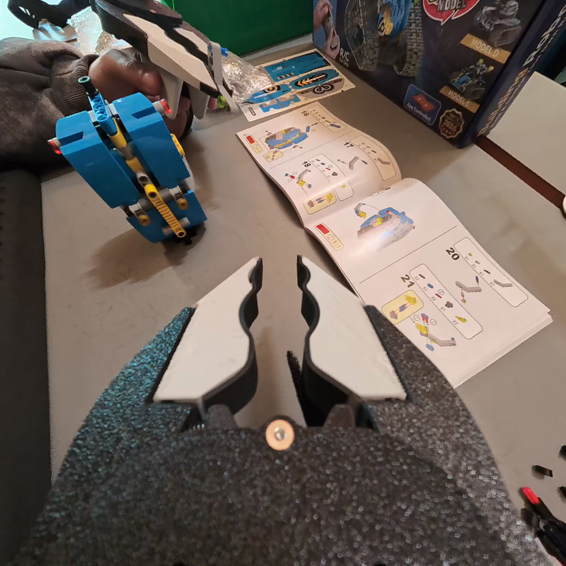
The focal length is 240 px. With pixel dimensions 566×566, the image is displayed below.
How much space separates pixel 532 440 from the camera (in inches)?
6.44

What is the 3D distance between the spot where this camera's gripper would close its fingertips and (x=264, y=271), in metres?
0.081

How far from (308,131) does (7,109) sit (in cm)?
34.8

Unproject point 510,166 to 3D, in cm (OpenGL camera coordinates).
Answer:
(25.7, 13.2, -26.9)

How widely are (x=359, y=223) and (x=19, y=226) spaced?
35.1 centimetres

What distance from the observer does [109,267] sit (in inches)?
9.56

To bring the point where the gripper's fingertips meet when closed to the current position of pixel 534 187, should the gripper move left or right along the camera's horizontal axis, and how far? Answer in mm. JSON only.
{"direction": "right", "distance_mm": 270}

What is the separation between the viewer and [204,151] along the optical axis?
1.016 feet

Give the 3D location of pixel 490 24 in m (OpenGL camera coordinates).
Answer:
(0.179, 0.223, -0.205)

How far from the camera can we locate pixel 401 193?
243 millimetres

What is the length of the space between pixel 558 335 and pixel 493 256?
78 millimetres

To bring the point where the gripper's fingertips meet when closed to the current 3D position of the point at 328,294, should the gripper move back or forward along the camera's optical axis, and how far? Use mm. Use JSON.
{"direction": "back", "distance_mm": 52}

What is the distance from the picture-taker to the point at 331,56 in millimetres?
383

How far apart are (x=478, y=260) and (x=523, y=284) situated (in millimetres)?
41

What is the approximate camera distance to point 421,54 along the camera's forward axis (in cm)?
26.6

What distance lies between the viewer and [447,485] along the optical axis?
0.145ft

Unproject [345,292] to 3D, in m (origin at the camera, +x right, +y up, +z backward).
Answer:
(0.027, -0.004, -0.102)

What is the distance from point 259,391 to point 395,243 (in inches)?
7.03

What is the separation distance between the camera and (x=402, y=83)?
0.302 metres

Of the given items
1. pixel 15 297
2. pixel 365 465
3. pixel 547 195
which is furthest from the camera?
pixel 547 195

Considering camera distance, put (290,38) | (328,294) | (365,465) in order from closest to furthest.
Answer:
1. (365,465)
2. (328,294)
3. (290,38)

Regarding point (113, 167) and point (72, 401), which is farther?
point (72, 401)

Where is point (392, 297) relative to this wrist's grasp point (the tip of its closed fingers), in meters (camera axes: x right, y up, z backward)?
(0.097, -0.028, -0.056)

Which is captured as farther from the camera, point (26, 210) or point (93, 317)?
point (26, 210)

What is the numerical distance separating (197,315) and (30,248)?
0.278 metres

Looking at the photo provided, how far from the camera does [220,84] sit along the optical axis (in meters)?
0.200

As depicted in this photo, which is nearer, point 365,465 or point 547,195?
point 365,465
